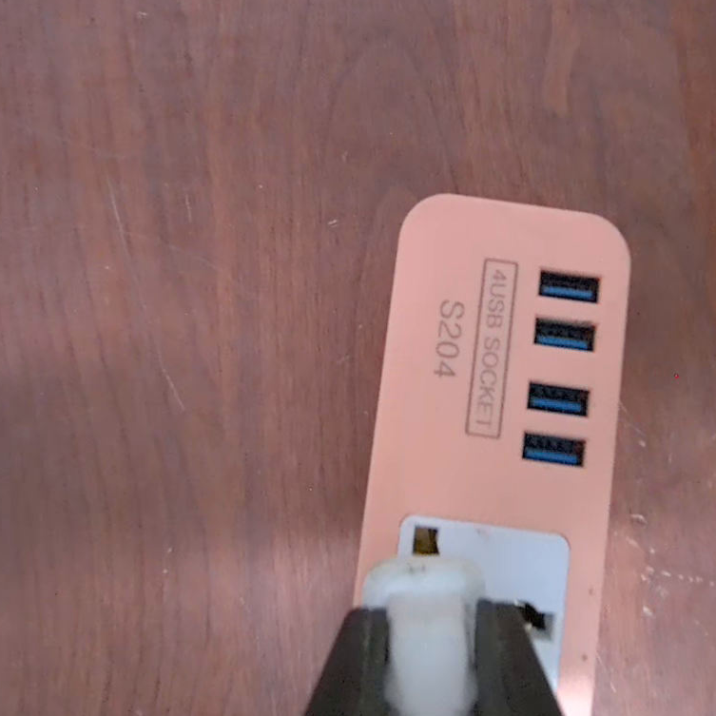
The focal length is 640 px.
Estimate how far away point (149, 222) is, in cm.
17.1
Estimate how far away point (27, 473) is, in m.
0.162
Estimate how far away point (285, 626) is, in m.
0.158
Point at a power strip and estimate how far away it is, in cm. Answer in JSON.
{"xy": [494, 445], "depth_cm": 16.4}
